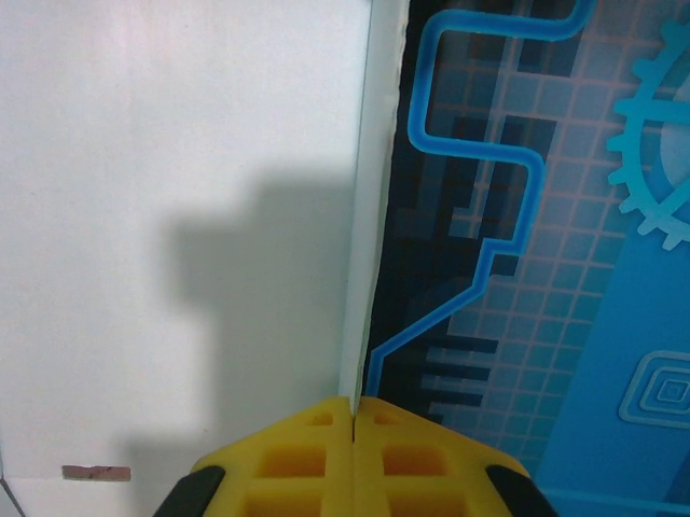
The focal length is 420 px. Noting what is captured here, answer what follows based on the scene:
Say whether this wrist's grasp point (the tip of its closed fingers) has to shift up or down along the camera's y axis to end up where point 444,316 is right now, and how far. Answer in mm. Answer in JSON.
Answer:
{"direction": "down", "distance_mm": 31}

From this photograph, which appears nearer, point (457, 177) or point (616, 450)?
point (457, 177)

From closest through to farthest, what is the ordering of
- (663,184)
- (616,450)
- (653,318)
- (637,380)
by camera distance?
(663,184) < (653,318) < (637,380) < (616,450)

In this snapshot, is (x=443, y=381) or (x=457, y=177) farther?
(x=443, y=381)

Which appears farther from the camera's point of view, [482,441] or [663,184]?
[482,441]

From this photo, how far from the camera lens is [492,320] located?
516 millimetres

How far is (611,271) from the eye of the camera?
484 mm

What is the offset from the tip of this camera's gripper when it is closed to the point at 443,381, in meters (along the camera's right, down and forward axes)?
(0.126, 0.122, 0.462)

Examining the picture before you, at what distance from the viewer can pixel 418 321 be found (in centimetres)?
52.1

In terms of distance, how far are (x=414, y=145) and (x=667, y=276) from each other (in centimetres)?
33.2

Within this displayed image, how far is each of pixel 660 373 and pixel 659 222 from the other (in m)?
0.206

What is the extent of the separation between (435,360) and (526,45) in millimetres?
367

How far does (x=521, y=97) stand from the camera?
0.418m

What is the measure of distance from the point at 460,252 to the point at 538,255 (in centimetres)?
8.9

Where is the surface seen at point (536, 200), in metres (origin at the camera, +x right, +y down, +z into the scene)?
(0.207, -0.068, 0.457)

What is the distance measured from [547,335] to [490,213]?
17.9cm

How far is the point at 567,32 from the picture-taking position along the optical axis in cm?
39.4

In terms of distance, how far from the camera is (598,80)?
409 millimetres

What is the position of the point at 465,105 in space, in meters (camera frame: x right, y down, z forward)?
(0.120, -0.159, 0.423)

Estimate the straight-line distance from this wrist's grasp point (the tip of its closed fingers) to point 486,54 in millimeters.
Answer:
413

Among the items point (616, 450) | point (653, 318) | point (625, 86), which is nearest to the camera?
point (625, 86)

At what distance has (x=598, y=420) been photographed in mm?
564

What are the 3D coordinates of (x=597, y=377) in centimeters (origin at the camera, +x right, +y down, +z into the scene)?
(32.3, 14.8, 53.8)

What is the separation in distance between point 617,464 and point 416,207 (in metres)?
0.478

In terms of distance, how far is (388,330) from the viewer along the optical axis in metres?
0.528

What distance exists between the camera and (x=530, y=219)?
465 mm
